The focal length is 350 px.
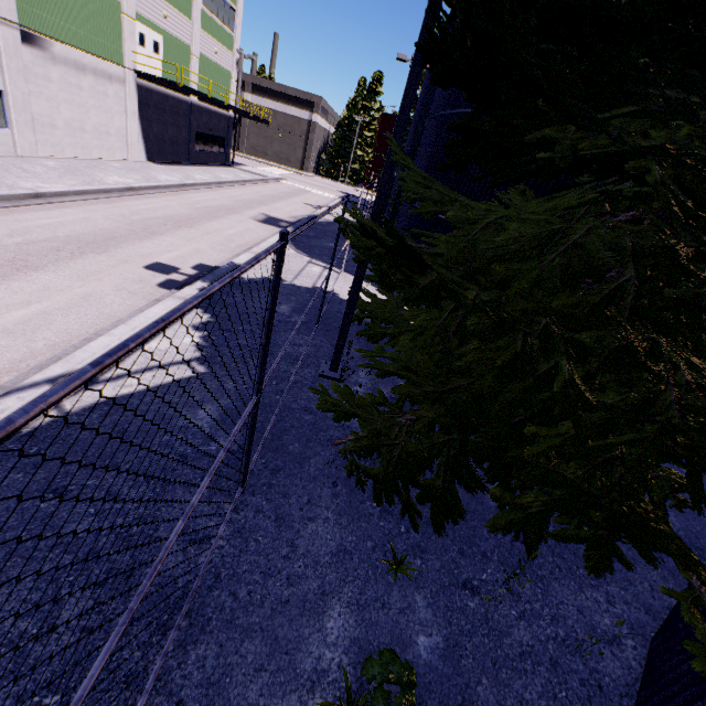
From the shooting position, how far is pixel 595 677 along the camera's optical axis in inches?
140

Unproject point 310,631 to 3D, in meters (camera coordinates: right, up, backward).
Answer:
(-0.39, -2.58, -3.27)

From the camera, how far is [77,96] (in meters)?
18.8

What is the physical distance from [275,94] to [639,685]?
69.0 metres

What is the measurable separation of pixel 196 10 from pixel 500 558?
3780 centimetres

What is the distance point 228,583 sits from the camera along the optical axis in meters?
3.44

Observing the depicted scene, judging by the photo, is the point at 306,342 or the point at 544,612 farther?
the point at 306,342

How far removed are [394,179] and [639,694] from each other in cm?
3715

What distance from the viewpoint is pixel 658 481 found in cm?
427

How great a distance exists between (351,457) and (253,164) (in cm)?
5454

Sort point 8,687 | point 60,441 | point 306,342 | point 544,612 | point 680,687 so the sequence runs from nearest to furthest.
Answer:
point 8,687, point 680,687, point 544,612, point 60,441, point 306,342

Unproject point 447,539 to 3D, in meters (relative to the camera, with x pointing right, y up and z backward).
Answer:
(1.20, -2.39, -4.50)

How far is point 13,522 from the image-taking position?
3498mm

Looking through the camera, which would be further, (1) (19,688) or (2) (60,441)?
(2) (60,441)

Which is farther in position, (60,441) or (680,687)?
(60,441)

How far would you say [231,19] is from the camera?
31.6 metres

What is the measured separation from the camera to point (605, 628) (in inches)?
159

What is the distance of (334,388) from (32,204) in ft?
45.2

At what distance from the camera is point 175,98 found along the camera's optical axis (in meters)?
26.8

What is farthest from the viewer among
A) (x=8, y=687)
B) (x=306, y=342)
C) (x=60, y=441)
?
(x=306, y=342)

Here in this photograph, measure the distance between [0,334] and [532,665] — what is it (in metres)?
8.64

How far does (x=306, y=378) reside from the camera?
22.4 ft

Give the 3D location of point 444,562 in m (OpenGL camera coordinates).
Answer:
(1.09, -2.50, -4.23)
